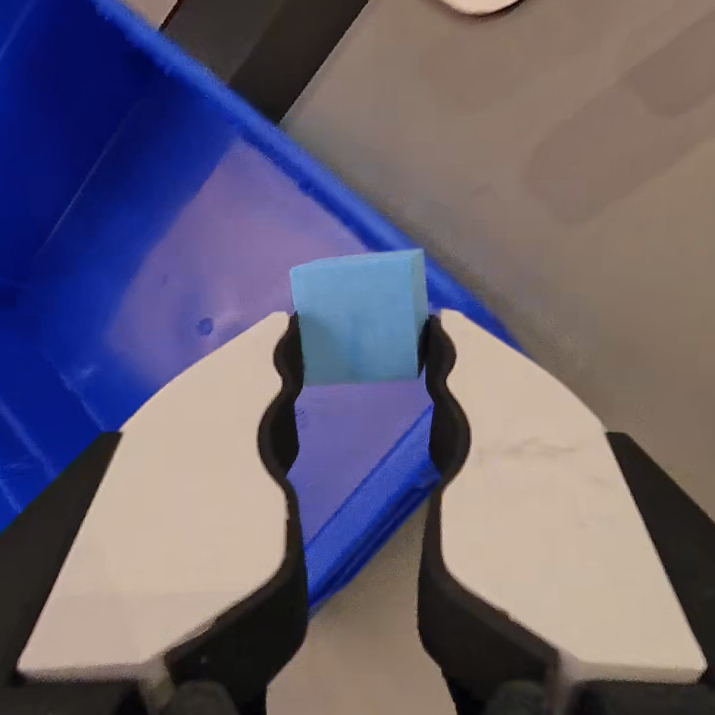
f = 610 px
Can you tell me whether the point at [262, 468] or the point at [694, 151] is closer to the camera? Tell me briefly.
The point at [262, 468], I think.
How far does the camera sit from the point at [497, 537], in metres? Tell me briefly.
It's roughly 0.075 metres from the lens.
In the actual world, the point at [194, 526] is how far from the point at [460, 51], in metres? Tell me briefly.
My estimate is 0.317 metres.
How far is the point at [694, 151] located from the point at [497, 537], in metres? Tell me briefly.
About 0.270 metres, straight-line.
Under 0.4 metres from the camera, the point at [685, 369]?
yes
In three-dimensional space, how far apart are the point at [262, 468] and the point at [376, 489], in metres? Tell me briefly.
About 0.165 metres apart.
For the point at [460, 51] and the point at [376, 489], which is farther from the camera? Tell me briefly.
The point at [460, 51] is the more distant one.
